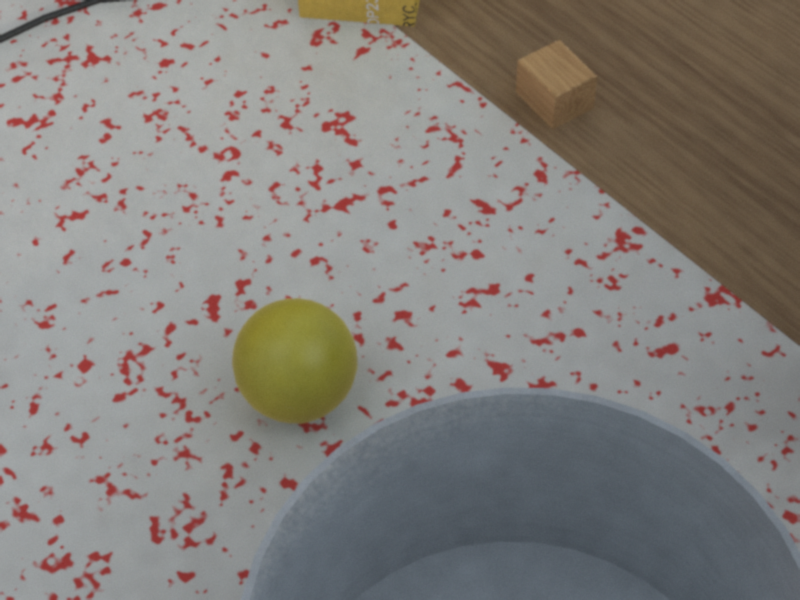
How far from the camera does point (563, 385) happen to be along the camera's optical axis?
71.6cm

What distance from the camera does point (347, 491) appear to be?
58.3cm

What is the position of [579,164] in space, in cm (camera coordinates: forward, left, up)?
(79.8, -9.4, 7.1)

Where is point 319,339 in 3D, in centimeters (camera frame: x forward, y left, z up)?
(67.0, 3.5, -1.7)

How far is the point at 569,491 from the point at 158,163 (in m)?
0.307

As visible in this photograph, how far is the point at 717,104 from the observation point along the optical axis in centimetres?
82.2

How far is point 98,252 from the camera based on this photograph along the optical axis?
2.530 ft

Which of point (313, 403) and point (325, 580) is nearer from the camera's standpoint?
point (325, 580)

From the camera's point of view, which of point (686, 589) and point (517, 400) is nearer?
point (517, 400)

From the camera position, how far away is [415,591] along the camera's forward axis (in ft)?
2.132

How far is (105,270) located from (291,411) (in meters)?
0.148

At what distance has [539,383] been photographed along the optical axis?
2.353ft

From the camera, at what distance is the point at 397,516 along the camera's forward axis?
62.2 centimetres

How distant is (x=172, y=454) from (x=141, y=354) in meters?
0.059

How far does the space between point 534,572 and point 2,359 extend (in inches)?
10.80

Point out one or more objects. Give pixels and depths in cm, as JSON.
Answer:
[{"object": "block", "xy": [556, 84], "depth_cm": 79.8}]

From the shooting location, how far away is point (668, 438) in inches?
22.37

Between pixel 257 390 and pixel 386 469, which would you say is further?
pixel 257 390
